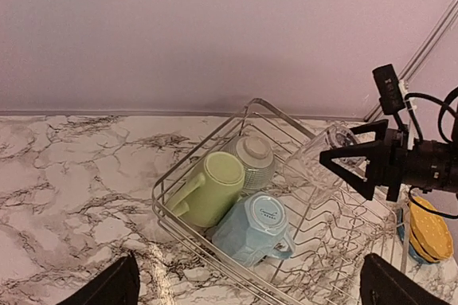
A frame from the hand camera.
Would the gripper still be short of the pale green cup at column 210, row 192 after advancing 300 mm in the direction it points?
Nope.
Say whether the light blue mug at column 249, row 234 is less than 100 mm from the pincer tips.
Nope.
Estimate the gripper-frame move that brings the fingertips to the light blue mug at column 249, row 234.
2 mm to the right / 148 mm down / 165 mm forward.
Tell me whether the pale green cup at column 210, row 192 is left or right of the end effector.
Left.
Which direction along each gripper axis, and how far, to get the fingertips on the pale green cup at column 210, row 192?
48 mm to the left / 121 mm down / 214 mm forward.
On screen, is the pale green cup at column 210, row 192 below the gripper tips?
Nope.
